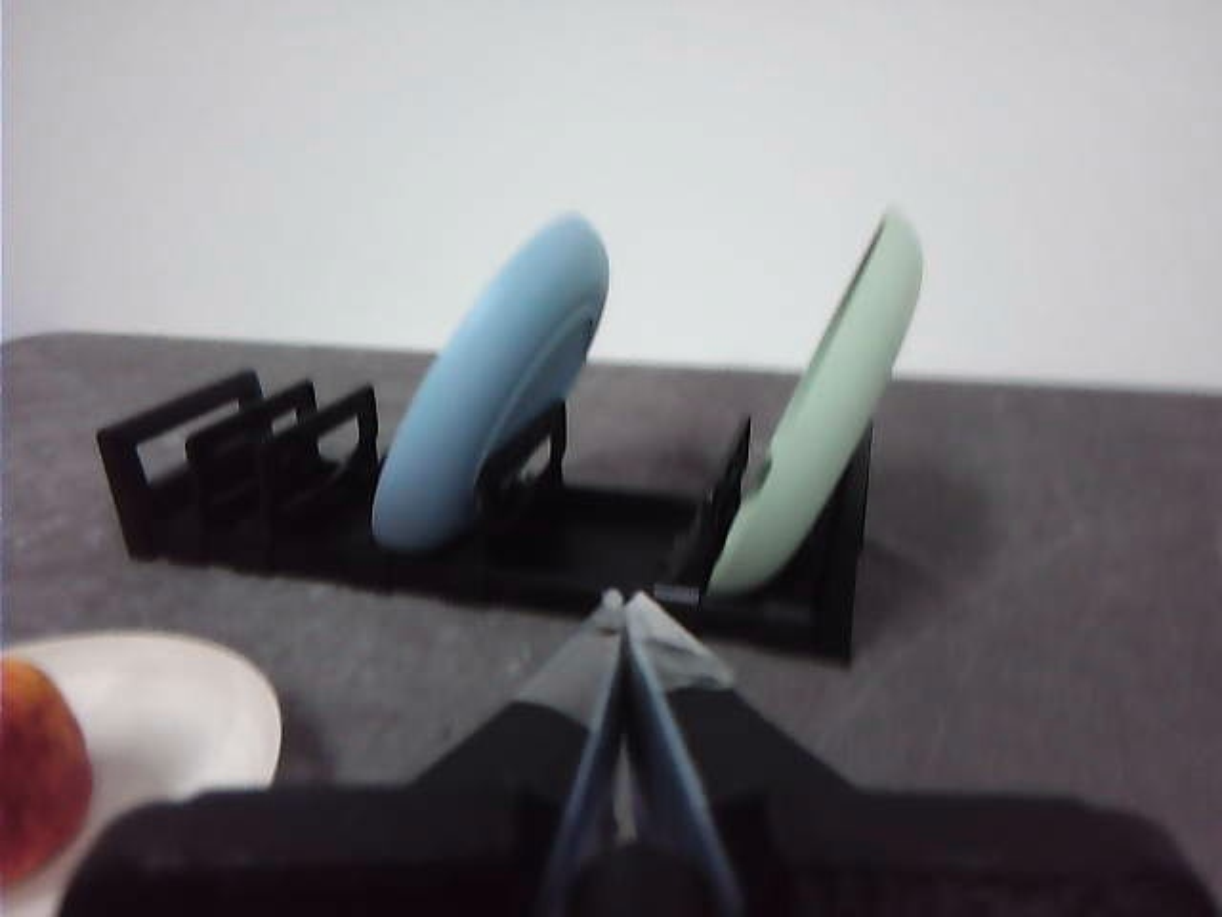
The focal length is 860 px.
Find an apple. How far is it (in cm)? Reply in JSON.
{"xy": [39, 774], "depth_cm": 27.4}
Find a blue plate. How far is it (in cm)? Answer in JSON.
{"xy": [487, 392], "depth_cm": 37.1}
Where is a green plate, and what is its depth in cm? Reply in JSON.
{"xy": [821, 409], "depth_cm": 33.5}
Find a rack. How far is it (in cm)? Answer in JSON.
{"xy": [480, 518], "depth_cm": 43.4}
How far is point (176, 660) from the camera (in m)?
0.37
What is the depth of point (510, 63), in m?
0.73
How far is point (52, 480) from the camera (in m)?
0.60
